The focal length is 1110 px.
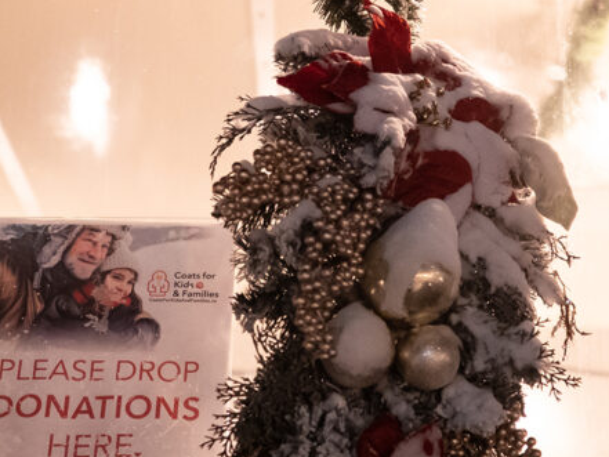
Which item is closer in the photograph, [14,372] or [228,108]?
[14,372]

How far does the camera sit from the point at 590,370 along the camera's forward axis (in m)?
1.28

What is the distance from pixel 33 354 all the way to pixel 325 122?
0.42 metres

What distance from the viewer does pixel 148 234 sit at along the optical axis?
1.23 meters

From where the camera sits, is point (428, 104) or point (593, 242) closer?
point (428, 104)

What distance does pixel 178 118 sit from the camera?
1.43 meters

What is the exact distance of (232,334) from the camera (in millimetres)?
1335

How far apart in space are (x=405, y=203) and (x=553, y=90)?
0.49 meters

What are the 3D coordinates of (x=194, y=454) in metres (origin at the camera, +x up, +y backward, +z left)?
(-0.23, -1.15, 0.11)

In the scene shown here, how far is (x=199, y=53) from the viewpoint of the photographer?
1464 millimetres

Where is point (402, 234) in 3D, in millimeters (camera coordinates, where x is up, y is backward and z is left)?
(-5, -936, -83)

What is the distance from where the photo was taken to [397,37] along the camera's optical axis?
1.04 metres

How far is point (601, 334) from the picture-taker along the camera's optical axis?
1301 millimetres

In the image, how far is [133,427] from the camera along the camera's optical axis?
1162 mm

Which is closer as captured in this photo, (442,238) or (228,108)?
(442,238)

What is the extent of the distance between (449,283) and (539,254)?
0.44ft

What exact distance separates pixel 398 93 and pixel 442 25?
0.53 metres

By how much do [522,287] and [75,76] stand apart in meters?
0.72

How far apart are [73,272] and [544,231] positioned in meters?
0.51

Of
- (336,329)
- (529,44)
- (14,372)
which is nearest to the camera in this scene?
(336,329)

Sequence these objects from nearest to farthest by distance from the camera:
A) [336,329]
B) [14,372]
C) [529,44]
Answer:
[336,329] → [14,372] → [529,44]

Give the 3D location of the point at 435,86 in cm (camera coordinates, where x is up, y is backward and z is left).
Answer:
(13, -105, -12)

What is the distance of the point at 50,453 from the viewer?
45.4 inches
